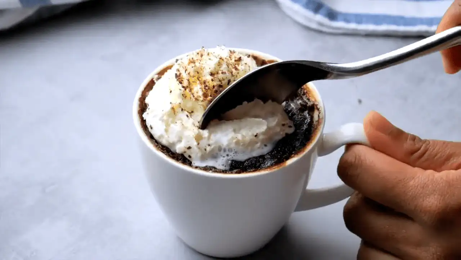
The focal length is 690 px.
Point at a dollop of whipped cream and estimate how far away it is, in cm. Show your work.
Position in the image: (195, 98)
Opposite edges: (154, 85), (281, 138)
Size in the image = √((281 − 154)² + (138 − 85)²) = 138 px
Actual size ≈ 6.2 cm
Depth = focal length × actual size ÷ size in the image = 690 × 6.2 ÷ 138 = 31.0 cm
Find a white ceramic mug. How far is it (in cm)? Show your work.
Position in the image: (243, 194)
Opposite edges: (158, 203), (367, 142)
Size in the image = √((367 − 158)² + (203 − 142)²) = 218 px
Actual size ≈ 9.7 cm
Depth = focal length × actual size ÷ size in the image = 690 × 9.7 ÷ 218 = 30.7 cm
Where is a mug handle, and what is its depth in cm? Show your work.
Position in the image: (326, 149)
Opposite edges: (312, 208), (352, 122)
Size in the image = √((352 − 312)² + (208 − 122)²) = 95 px
Actual size ≈ 4.4 cm
Depth = focal length × actual size ÷ size in the image = 690 × 4.4 ÷ 95 = 32.0 cm
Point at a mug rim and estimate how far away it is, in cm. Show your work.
Position in the image: (226, 174)
Opposite edges: (133, 118), (322, 131)
Size in the image = √((322 − 133)² + (131 − 118)²) = 189 px
Actual size ≈ 8.4 cm
Depth = focal length × actual size ÷ size in the image = 690 × 8.4 ÷ 189 = 30.7 cm
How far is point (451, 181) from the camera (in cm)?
29.4
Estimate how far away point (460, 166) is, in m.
0.307
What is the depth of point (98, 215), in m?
0.356
